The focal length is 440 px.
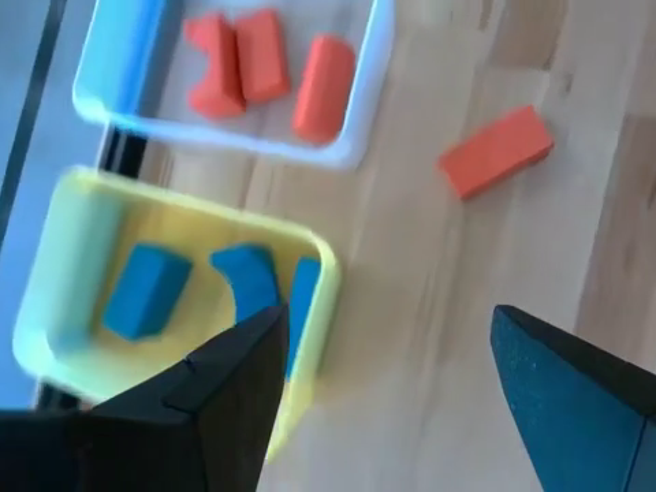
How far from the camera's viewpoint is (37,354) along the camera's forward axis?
28.8cm

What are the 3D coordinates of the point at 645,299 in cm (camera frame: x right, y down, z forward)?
(17.2, 2.9, 22.6)

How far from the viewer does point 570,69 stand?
25.1 cm

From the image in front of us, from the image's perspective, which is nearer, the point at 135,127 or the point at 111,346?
the point at 135,127

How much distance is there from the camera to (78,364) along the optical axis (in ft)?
1.000

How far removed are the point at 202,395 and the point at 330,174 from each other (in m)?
0.242

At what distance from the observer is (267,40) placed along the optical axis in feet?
0.987

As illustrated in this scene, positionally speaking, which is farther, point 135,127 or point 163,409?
point 135,127

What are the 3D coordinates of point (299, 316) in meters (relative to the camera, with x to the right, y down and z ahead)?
(-0.016, 0.043, 0.269)

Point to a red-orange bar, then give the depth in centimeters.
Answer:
[496, 152], 24.7 centimeters

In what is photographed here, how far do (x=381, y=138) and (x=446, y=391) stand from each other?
16.2cm

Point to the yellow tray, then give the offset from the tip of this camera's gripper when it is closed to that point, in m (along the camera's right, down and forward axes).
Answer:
(202, 305), offset (-0.105, 0.022, 0.208)

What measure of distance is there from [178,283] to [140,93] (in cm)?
14.3

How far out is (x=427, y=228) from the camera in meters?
0.270

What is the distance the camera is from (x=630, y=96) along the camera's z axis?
0.784 ft

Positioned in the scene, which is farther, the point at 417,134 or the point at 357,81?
the point at 417,134

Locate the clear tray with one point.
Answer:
[222,134]

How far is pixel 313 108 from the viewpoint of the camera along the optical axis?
262 mm

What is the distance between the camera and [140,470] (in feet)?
0.153

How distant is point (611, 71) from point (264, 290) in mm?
246
